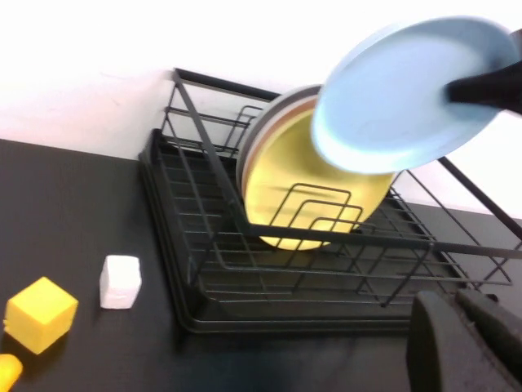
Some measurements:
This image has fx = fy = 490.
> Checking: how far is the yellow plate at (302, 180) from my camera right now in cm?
Looks like 58.9 cm.
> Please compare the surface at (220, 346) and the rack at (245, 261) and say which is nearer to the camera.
The closer one is the surface at (220, 346).
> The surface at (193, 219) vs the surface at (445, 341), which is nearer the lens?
The surface at (445, 341), by the look of it.
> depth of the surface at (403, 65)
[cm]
45.6 cm, roughly.
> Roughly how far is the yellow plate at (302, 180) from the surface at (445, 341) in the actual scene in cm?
About 50.5 cm apart.
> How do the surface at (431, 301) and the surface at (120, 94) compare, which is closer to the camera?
Going with the surface at (431, 301).
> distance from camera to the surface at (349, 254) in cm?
Roughly 69.6 cm from the viewpoint.
